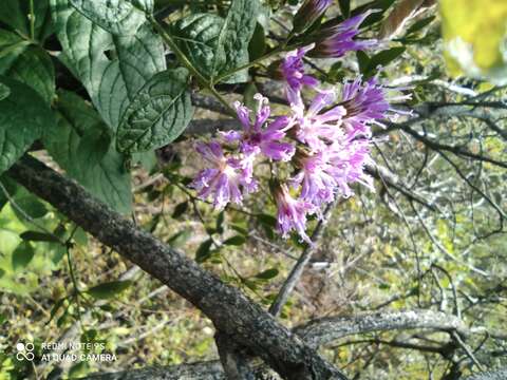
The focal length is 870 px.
[INFO] sensor-to-leaf stem located at (189, 63) distance: 20.6 centimeters
[INFO] the point at (23, 121) vs the large veined leaf located at (89, 152) closest: the point at (23, 121)
[INFO] direct distance the point at (461, 13)–the pink florets located at (302, 138): 11.9 centimeters
[INFO] direct distance the leaf stem located at (189, 63)–the purple flower located at (261, 134): 3.7 centimeters
